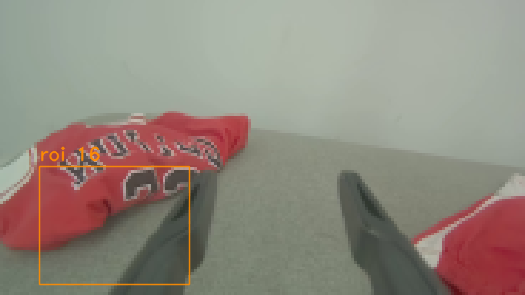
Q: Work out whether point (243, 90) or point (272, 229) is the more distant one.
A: point (243, 90)
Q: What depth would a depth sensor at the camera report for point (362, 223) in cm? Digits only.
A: 8.0
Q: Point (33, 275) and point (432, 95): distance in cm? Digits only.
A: 68.7
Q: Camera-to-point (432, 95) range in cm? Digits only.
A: 62.2
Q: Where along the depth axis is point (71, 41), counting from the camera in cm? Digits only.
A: 61.8
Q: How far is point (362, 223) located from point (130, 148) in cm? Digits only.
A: 25.1
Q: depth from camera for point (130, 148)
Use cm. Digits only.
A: 28.1
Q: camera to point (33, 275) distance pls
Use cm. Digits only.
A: 21.5
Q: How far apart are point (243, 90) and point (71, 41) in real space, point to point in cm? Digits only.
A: 36.5
